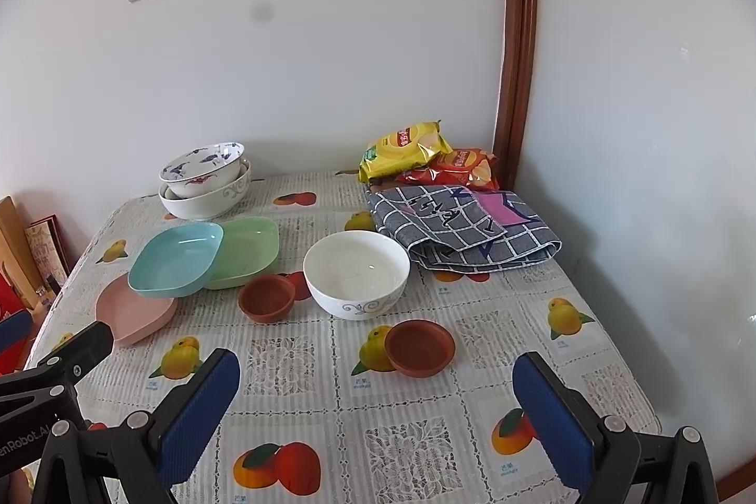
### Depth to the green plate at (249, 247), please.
I'd estimate 48.1 cm.

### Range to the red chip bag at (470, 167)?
56.8 cm.

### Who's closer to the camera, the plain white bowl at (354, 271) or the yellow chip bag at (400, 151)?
The plain white bowl, I think.

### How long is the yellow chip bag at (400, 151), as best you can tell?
16.6 cm or so.

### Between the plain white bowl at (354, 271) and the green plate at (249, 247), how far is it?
That's roughly 18.8 cm.

